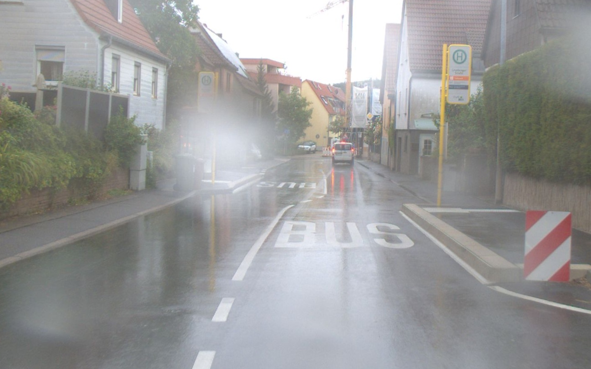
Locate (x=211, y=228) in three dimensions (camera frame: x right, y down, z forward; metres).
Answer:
(-2.87, 1.44, 25.45)

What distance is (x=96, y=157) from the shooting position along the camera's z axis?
17.8 metres

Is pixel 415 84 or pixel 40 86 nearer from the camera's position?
pixel 40 86

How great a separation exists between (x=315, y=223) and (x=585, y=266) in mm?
7237

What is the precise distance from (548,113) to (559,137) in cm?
73

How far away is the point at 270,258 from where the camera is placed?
33.9ft

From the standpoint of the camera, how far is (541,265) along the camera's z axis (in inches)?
318

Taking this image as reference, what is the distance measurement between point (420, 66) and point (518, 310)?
31.8 metres

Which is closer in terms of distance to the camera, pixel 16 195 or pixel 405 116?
pixel 16 195

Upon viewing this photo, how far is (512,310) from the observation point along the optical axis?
8.11m

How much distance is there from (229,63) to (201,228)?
107 ft

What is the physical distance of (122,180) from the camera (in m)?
20.4

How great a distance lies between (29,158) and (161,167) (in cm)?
1172

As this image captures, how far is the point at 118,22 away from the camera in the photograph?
1146 inches

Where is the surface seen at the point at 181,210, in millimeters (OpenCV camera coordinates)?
(-3471, 758, 22578)

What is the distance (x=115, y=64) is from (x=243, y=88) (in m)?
37.9

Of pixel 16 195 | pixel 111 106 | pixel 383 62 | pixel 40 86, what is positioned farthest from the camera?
pixel 383 62

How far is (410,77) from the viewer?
39.9 metres

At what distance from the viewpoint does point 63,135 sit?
53.6ft

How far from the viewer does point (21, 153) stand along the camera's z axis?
13811 mm

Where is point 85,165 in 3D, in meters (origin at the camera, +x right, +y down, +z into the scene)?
(-4.78, -0.42, 16.91)

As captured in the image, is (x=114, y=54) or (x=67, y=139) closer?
(x=67, y=139)

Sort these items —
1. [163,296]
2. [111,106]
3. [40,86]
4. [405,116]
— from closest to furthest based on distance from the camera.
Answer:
[163,296], [111,106], [40,86], [405,116]
